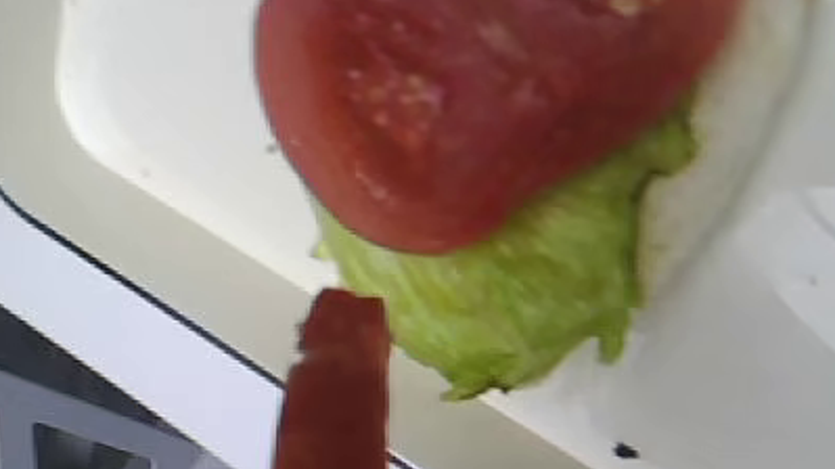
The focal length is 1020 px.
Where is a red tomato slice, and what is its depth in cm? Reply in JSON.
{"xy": [474, 34], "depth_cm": 16.9}
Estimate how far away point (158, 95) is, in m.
0.251
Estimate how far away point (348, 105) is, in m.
0.185
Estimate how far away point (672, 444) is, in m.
0.218
